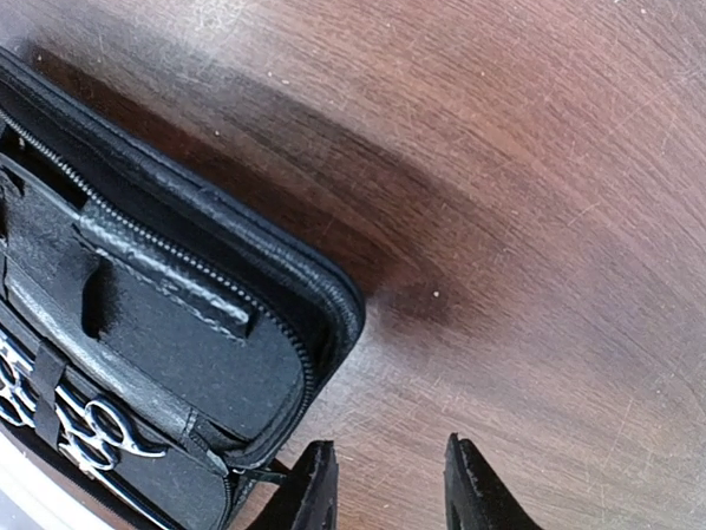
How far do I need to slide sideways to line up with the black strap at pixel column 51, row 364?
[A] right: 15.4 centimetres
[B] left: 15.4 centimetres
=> B
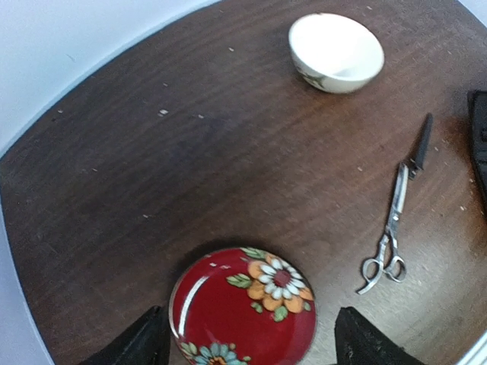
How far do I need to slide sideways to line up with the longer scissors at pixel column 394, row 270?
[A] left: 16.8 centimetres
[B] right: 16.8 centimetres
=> B
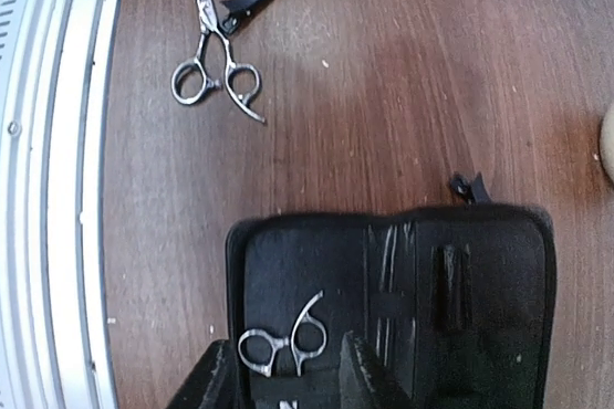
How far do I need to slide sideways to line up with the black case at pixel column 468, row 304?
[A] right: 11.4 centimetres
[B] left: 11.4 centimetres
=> A
